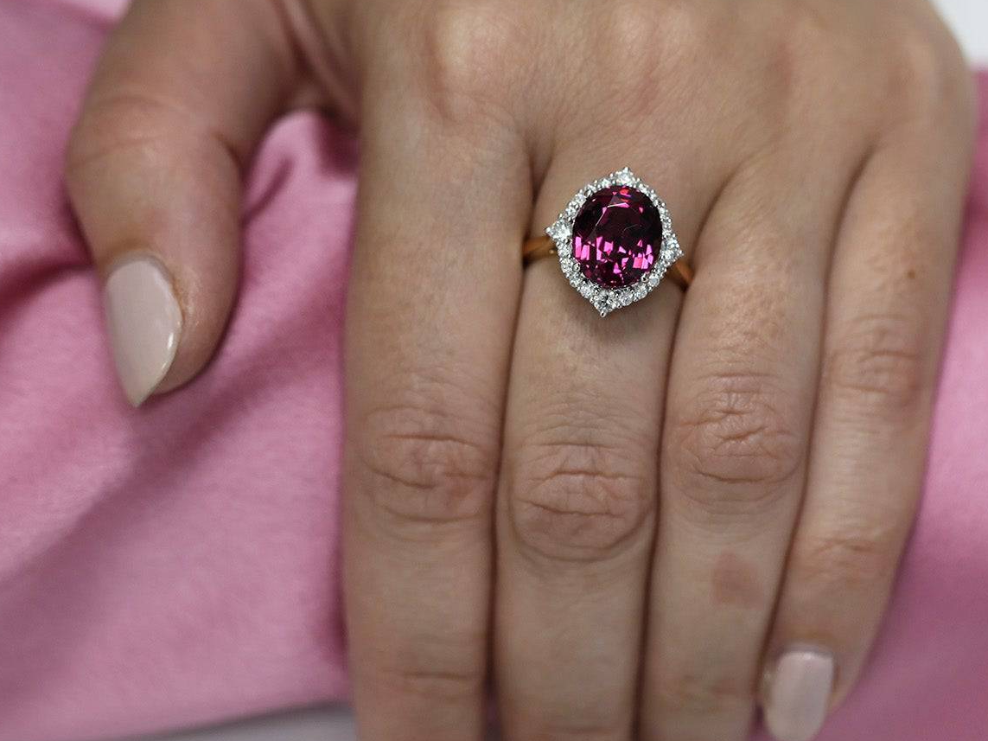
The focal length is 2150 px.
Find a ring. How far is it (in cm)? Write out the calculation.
Pixel: (613, 242)
Edge pixels: (529, 237), (680, 250)
Size in the image = sqrt((680 - 529)^2 + (250 - 237)^2) = 152 px
True size: about 1.8 cm
Depth = focal length * true size / size in the image = 2150 * 1.8 / 152 = 25.5 cm
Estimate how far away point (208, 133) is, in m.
0.271
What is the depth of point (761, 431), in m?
0.256
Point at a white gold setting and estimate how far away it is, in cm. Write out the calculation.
Pixel: (574, 270)
Edge pixels: (612, 174), (612, 311)
Size in the image = 311 - 174 = 137 px
True size: about 1.6 cm
Depth = focal length * true size / size in the image = 2150 * 1.6 / 137 = 25.1 cm
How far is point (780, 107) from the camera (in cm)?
27.1
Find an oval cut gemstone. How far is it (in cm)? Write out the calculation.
Pixel: (617, 237)
Edge pixels: (607, 289), (626, 187)
Size in the image = sqrt((626 - 607)^2 + (289 - 187)^2) = 104 px
True size: about 1.2 cm
Depth = focal length * true size / size in the image = 2150 * 1.2 / 104 = 24.8 cm
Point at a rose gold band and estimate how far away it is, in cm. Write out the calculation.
Pixel: (548, 249)
Edge pixels: (524, 246), (693, 275)
Size in the image = sqrt((693 - 524)^2 + (275 - 246)^2) = 171 px
True size: about 2.1 cm
Depth = focal length * true size / size in the image = 2150 * 2.1 / 171 = 26.4 cm
